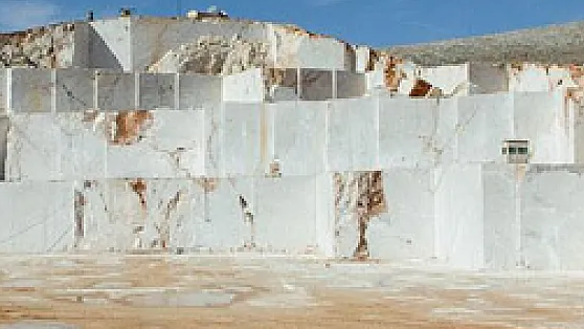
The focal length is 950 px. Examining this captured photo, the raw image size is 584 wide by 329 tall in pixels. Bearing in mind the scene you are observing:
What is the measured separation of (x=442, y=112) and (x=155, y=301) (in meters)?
8.00

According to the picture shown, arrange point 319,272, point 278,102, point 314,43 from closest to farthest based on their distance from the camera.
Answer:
point 319,272 < point 278,102 < point 314,43

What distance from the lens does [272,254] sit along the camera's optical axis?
1477cm

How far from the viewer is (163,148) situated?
17.1 m

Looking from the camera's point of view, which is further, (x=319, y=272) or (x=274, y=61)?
(x=274, y=61)

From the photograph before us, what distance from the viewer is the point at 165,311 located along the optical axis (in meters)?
7.87

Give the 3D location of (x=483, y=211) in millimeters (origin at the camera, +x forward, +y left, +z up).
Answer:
(11725, -2287, -565)

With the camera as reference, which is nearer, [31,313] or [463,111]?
[31,313]

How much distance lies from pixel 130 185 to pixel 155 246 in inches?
42.2

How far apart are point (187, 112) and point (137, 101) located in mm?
2907

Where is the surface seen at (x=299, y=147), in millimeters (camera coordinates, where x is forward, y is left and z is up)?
(16151, -125, 290)

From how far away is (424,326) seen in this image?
23.3 ft

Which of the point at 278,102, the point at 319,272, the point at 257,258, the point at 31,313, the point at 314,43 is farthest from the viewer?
the point at 314,43

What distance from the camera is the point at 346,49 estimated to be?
22.2 metres

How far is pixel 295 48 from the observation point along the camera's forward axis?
903 inches

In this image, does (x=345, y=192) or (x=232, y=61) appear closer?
(x=345, y=192)

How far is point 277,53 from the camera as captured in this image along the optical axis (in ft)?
76.3

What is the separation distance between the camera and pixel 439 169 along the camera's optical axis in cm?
1308

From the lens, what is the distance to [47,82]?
19120 mm

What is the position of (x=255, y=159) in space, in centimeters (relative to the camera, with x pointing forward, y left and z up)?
(1643, 63, 8)

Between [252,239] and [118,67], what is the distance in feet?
31.2

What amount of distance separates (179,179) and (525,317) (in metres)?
8.43

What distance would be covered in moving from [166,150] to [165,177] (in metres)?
1.08
